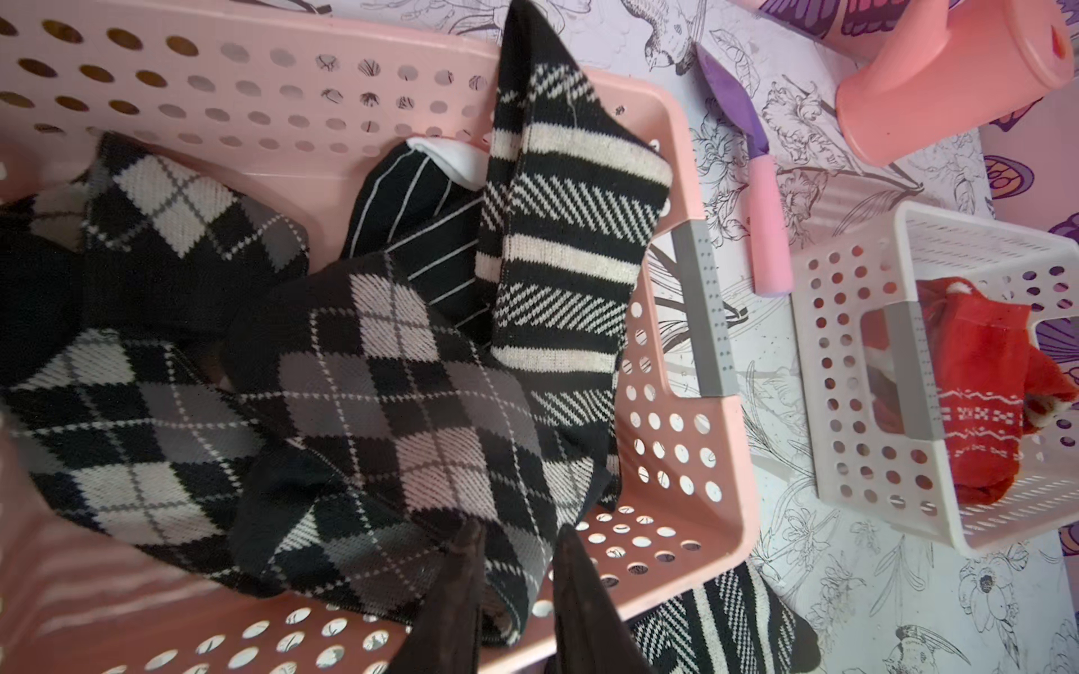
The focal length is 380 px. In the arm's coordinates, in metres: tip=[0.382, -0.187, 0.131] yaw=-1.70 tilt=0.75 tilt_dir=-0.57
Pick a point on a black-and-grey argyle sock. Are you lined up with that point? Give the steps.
Black-and-grey argyle sock: pixel (409, 397)
Where the gripper would land if it went straight down: (476, 505)
Offset right in the picture ≈ -0.023 m
Offset up in the picture ≈ 0.036 m
Picture right, in the arm's axes = (cos(yaw), sin(yaw)) = (cos(-1.70), sin(-1.70)) = (-0.129, -0.992)
Picture up, in the arm's axes = (-sin(yaw), cos(yaw)) = (0.992, -0.129)
Move = offset right · picture right + offset up · picture up = -0.023 · (-0.129, -0.992) + 0.036 · (0.992, -0.129) = (0.039, 0.018) m
Goal = tip + move = (0.382, -0.187) + (0.039, 0.018) = (0.421, -0.169) m
Distance to move = √(0.039² + 0.018²) = 0.043 m
Lined up (within 0.02 m)? 0.043 ≥ 0.02, so no
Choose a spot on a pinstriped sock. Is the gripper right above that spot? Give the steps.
Pinstriped sock: pixel (409, 215)
Where the gripper would land if it went straight down: (476, 505)
Offset right in the picture ≈ -0.024 m
Offset up in the picture ≈ 0.127 m
Picture right, in the arm's axes = (cos(yaw), sin(yaw)) = (cos(-1.70), sin(-1.70)) = (-0.129, -0.992)
Picture up, in the arm's axes = (-sin(yaw), cos(yaw)) = (0.992, -0.129)
Move = offset right · picture right + offset up · picture up = -0.024 · (-0.129, -0.992) + 0.127 · (0.992, -0.129) = (0.129, 0.007) m
Goal = tip + move = (0.382, -0.187) + (0.129, 0.007) = (0.511, -0.180) m
Distance to move = √(0.129² + 0.007²) = 0.129 m
Lined up (within 0.02 m)? 0.129 ≥ 0.02, so no
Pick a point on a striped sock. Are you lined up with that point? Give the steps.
Striped sock: pixel (560, 234)
Where the gripper would land if it went straight down: (476, 505)
Offset right in the picture ≈ 0.039 m
Offset up in the picture ≈ 0.106 m
Picture right, in the arm's axes = (cos(yaw), sin(yaw)) = (cos(-1.70), sin(-1.70)) = (-0.129, -0.992)
Picture up, in the arm's axes = (-sin(yaw), cos(yaw)) = (0.992, -0.129)
Move = offset right · picture right + offset up · picture up = 0.039 · (-0.129, -0.992) + 0.106 · (0.992, -0.129) = (0.100, -0.052) m
Goal = tip + move = (0.382, -0.187) + (0.100, -0.052) = (0.482, -0.239) m
Distance to move = √(0.100² + (-0.052)²) = 0.113 m
Lined up (within 0.02 m)? 0.113 ≥ 0.02, so no
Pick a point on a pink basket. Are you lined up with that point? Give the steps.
Pink basket: pixel (742, 460)
Where the gripper would land if it went straight down: (476, 505)
Offset right in the picture ≈ 0.120 m
Offset up in the picture ≈ 0.011 m
Picture right, in the arm's axes = (cos(yaw), sin(yaw)) = (cos(-1.70), sin(-1.70)) = (-0.129, -0.992)
Picture up, in the arm's axes = (-sin(yaw), cos(yaw)) = (0.992, -0.129)
Move = offset right · picture right + offset up · picture up = 0.120 · (-0.129, -0.992) + 0.011 · (0.992, -0.129) = (-0.005, -0.120) m
Goal = tip + move = (0.382, -0.187) + (-0.005, -0.120) = (0.377, -0.307) m
Distance to move = √((-0.005)² + (-0.120)²) = 0.120 m
Lined up (within 0.02 m)? 0.120 ≥ 0.02, so no
